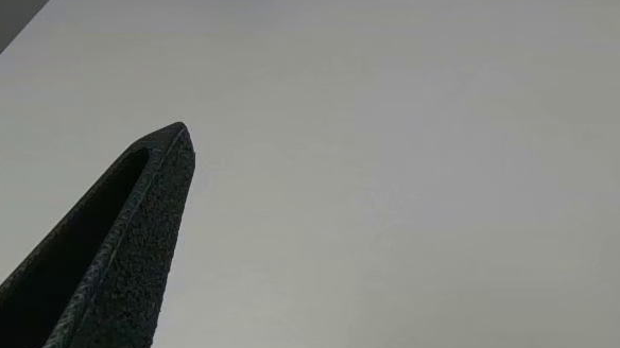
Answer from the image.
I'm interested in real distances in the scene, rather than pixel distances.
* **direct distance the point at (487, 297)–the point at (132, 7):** 0.340 m
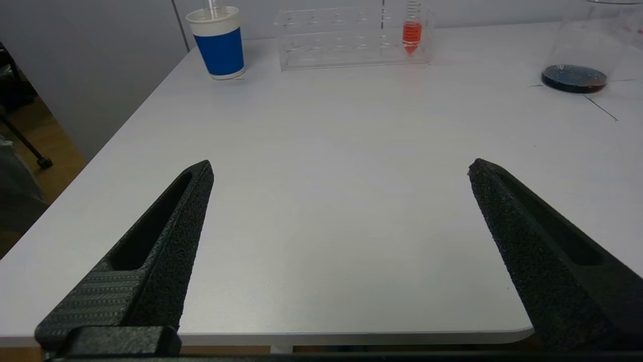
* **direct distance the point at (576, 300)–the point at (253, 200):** 0.259 m
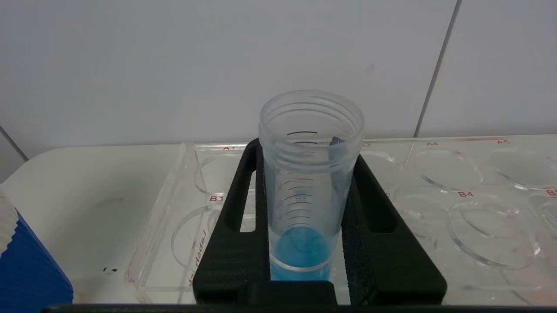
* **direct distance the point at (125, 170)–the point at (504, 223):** 0.323 m
